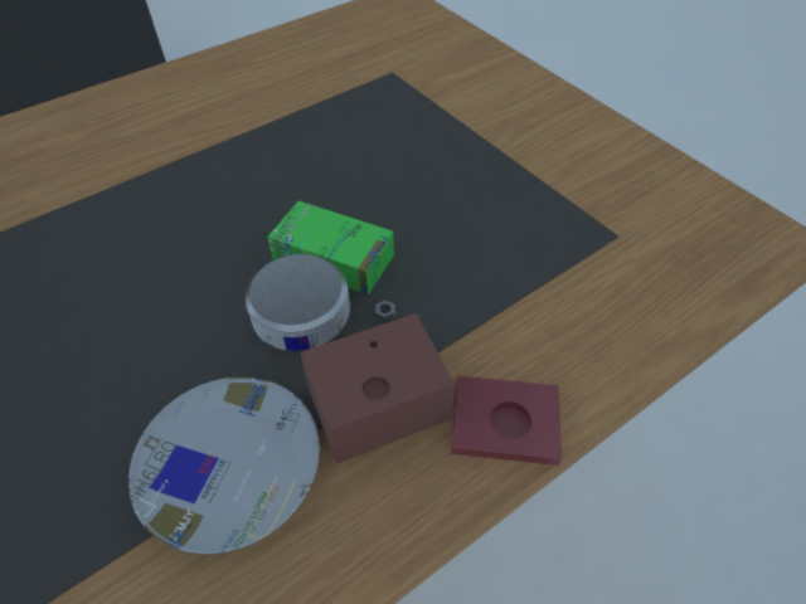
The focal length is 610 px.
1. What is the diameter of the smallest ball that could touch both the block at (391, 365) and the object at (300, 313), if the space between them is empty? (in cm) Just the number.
3.4
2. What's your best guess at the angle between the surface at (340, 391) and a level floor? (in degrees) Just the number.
0
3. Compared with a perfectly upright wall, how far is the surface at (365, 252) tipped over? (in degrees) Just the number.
90
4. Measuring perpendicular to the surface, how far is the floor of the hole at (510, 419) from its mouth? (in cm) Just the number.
0.8
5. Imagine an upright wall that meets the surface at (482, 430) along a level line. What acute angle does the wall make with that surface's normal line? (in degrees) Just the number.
0
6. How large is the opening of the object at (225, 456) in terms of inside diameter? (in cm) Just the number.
13.1
